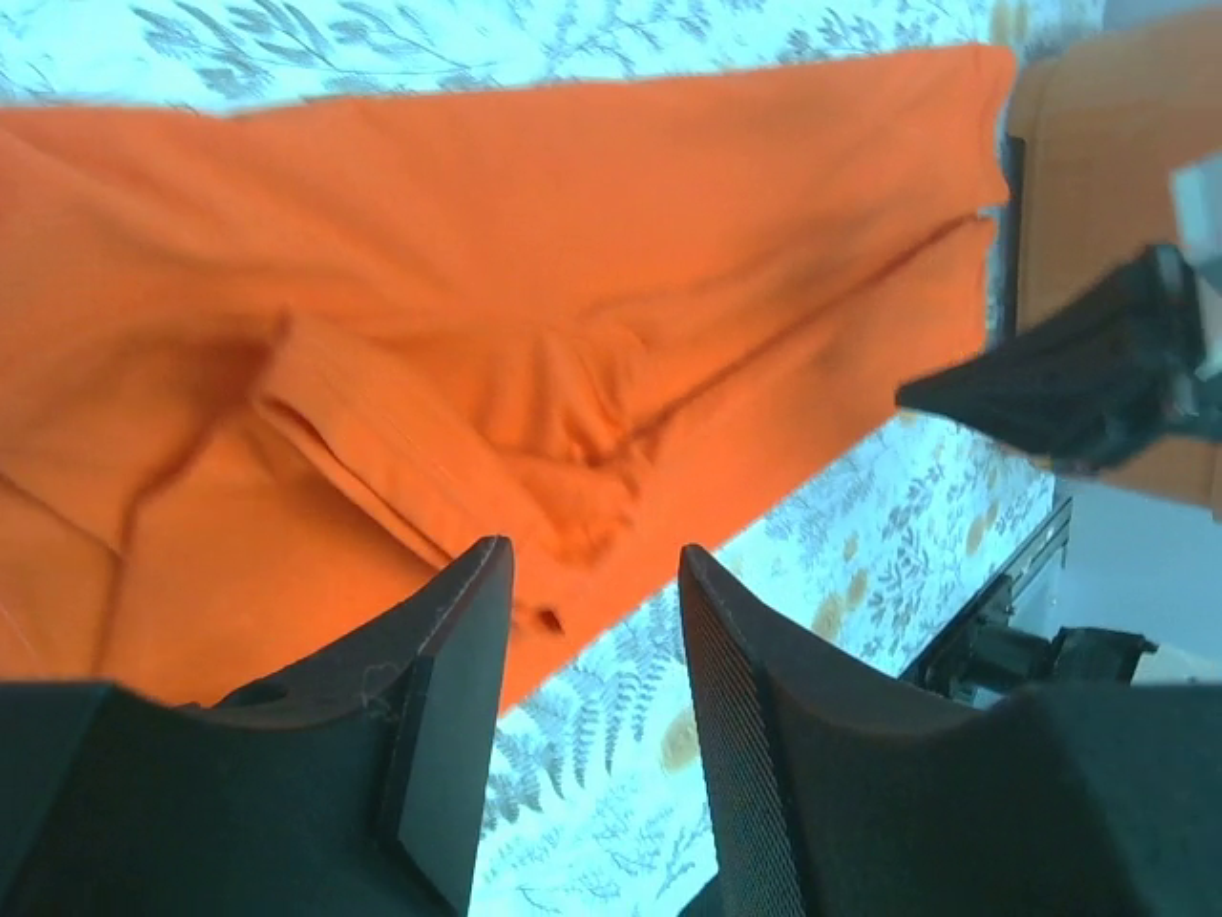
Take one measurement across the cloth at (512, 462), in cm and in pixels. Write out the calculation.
Real size: about 22.4 cm
Opposite edges: (489, 95), (528, 692)
Apparent size = sqrt((528 - 489)^2 + (692 - 95)^2) = 598 px
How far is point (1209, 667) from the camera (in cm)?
56.5
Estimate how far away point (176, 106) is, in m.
0.189
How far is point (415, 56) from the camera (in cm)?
23.1
